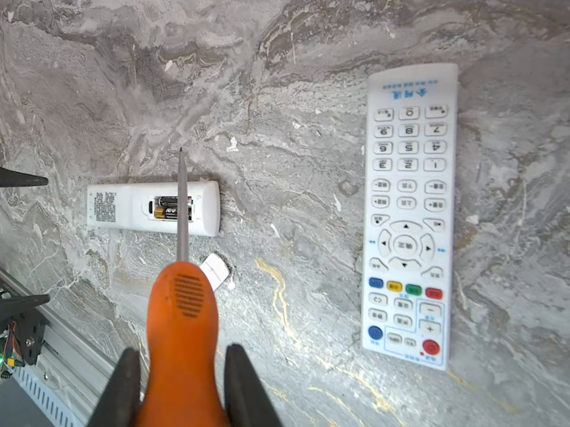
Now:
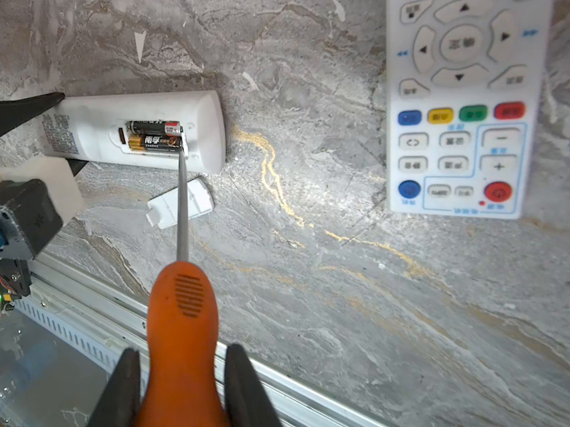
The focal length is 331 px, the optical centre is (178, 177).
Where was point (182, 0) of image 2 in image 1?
[238, 168]
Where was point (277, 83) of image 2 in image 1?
[293, 237]
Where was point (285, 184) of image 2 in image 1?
[290, 310]
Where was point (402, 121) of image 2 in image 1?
[371, 284]
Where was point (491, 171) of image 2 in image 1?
[426, 331]
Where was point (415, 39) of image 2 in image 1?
[380, 235]
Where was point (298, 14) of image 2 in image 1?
[312, 199]
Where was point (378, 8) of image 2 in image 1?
[361, 210]
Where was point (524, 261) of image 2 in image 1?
[456, 410]
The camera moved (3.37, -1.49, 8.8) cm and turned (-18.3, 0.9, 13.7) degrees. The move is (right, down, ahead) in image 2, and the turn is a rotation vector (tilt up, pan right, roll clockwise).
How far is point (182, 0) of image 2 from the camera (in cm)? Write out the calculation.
In image 1: (238, 168)
Lens distortion: small, but non-square pixels can throw off triangulation
Depth ≈ 20.2 cm
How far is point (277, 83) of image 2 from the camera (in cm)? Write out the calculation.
In image 1: (293, 237)
Lens distortion: small, but non-square pixels can throw off triangulation
Depth ≈ 18.8 cm
